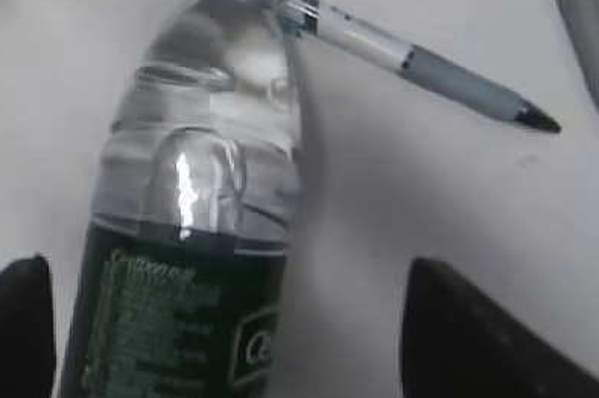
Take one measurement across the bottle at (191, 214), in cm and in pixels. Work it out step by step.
True size ≈ 5.4 cm
Edge pixels: (93, 200), (287, 229)
Size in pixels = √((287 − 93)² + (229 − 200)²) = 196 px
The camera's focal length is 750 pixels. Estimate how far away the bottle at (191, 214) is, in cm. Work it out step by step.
Depth = focal length × true size / size in pixels = 750 × 5.4 / 196 = 20.7 cm
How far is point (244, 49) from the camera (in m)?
0.21
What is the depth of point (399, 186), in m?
0.25
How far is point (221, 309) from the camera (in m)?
0.19
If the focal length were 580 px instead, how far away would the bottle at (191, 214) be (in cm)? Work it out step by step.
Depth = focal length × true size / size in pixels = 580 × 5.4 / 196 = 16.0 cm
